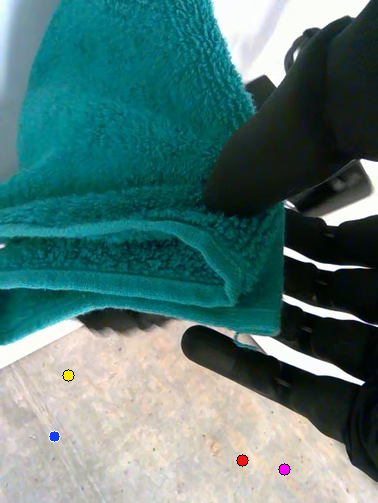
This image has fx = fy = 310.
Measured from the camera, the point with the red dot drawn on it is seven hundred two millimetres away.
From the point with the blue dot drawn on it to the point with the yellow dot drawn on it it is one hundred eighteen millimetres.
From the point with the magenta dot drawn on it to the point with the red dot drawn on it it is one hundred fourteen millimetres.
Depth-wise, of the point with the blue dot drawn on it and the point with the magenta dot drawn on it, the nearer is the point with the blue dot drawn on it.
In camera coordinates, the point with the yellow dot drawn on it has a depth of six hundred sixty-eight millimetres.
